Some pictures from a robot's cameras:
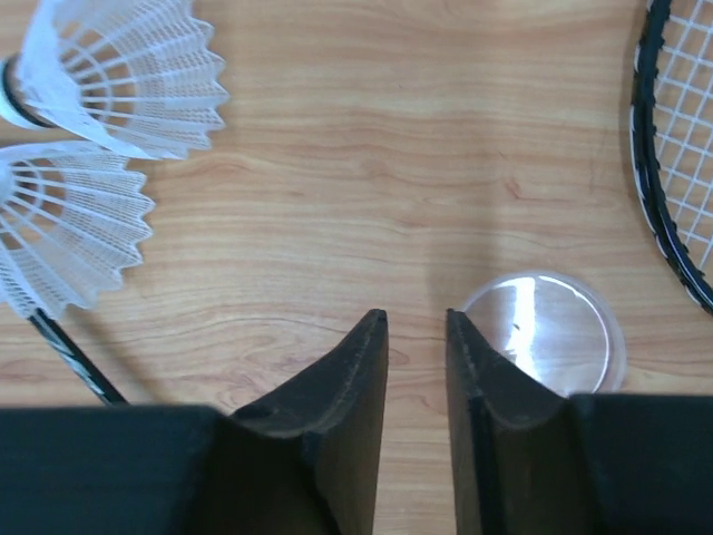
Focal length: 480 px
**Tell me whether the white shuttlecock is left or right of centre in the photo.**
Left.

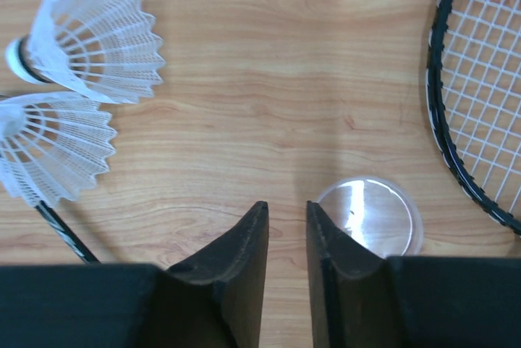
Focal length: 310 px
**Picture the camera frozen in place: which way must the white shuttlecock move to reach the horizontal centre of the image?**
Right.

